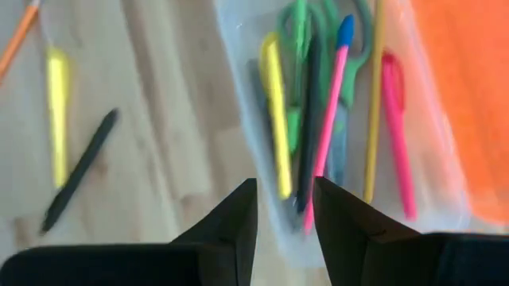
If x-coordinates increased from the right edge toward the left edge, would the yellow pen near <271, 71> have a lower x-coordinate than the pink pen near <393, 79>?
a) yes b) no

b) no

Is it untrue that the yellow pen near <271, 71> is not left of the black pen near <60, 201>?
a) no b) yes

a) no

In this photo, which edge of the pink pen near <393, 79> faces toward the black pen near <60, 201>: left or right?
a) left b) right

a) left

